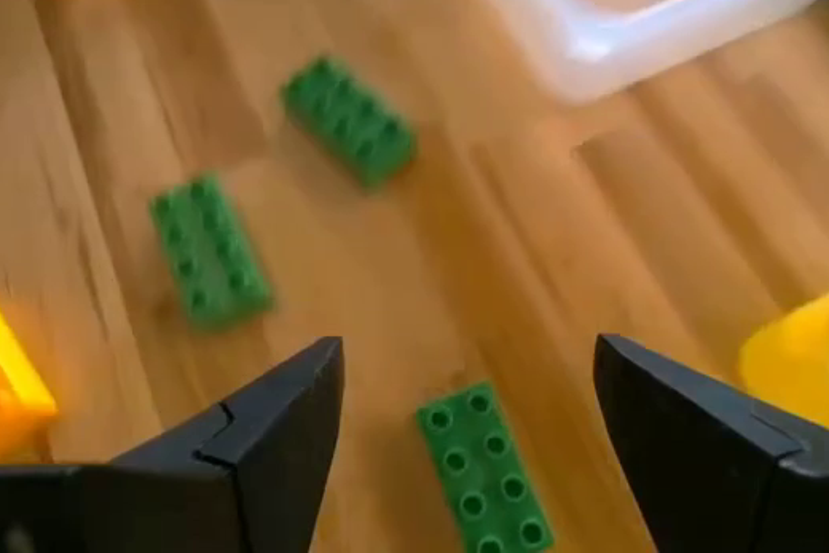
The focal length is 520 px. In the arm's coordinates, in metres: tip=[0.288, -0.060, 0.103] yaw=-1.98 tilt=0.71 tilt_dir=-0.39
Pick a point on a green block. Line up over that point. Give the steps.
Green block: at (483, 464)
Where the gripper would land: (457, 401)
Gap right in the picture ≈ 0.010 m
Gap up in the picture ≈ -0.023 m
Picture right, in the arm's axes = (cos(yaw), sin(yaw)) = (cos(-1.98), sin(-1.98)) = (-0.398, -0.917)
Picture up, in the arm's axes = (-sin(yaw), cos(yaw)) = (0.917, -0.398)
Move = gap right × picture right + gap up × picture up = 0.010 × (-0.398, -0.917) + (-0.023) × (0.917, -0.398) = (-0.025, 0.000) m
New position = tip + move = (0.288, -0.060) + (-0.025, 0.000) = (0.263, -0.060) m
Distance to move = √((-0.025)² + 0.000²) = 0.025 m
Lined up to begin with (within 0.02 m)? 0.025 ≥ 0.02, so no
